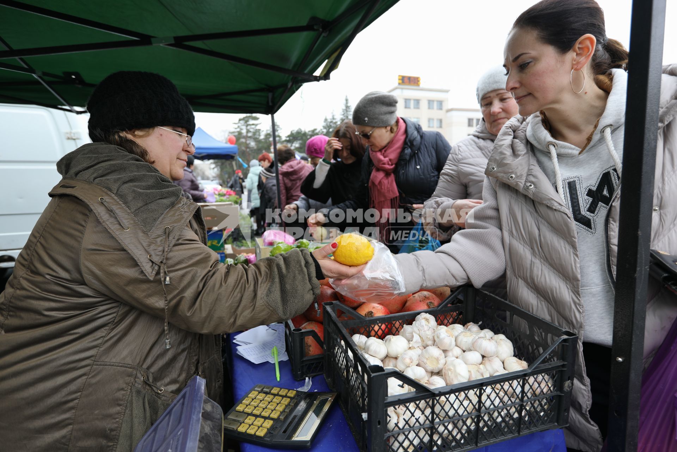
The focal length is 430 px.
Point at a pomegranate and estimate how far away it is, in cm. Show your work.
Position in the image: (421, 301)
Endpoints: (402, 309), (439, 298)
Size in pixels = √((439 − 402)² + (309 − 298)²) = 39 px
Actual size ≈ 9.7 cm
Distance = focal length × actual size ÷ size in pixels = 430 × 9.7 ÷ 39 = 106.9 cm
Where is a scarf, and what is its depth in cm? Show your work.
Position in the image: (385, 177)
Endpoints: (380, 239), (398, 117)
Size in pixels = √((398 − 380)² + (239 − 117)²) = 123 px
Actual size ≈ 56.2 cm
Distance = focal length × actual size ÷ size in pixels = 430 × 56.2 ÷ 123 = 196.5 cm
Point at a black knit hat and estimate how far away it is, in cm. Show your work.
Position in the image: (138, 103)
Endpoints: (89, 100), (189, 106)
Size in pixels = √((189 − 89)² + (106 − 100)²) = 100 px
Actual size ≈ 21.7 cm
Distance = focal length × actual size ÷ size in pixels = 430 × 21.7 ÷ 100 = 93.3 cm
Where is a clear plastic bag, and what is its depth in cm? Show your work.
Position in the image: (373, 278)
Endpoints: (342, 294), (398, 266)
Size in pixels = √((398 − 342)² + (294 − 266)²) = 63 px
Actual size ≈ 15.0 cm
Distance = focal length × actual size ÷ size in pixels = 430 × 15.0 ÷ 63 = 102.4 cm
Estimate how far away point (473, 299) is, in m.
1.065
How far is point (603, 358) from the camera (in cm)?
91.7
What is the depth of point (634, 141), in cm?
61.1
